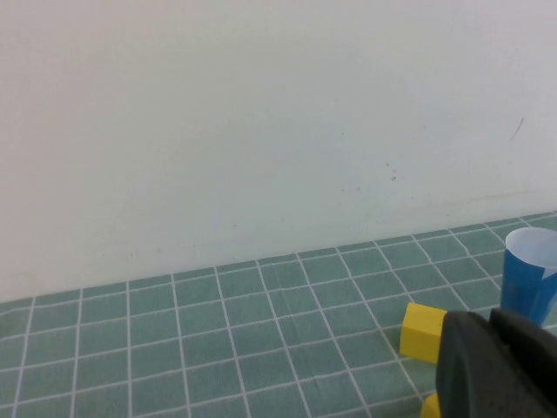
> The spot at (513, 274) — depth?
Approximately 446 millimetres.
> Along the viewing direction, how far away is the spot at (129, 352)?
Approximately 553 millimetres.
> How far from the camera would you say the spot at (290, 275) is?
Approximately 658 millimetres.
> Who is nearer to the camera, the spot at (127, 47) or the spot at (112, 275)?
The spot at (127, 47).
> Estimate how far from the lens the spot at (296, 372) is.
Approximately 522 millimetres.
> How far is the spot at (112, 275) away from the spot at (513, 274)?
Approximately 449 millimetres.
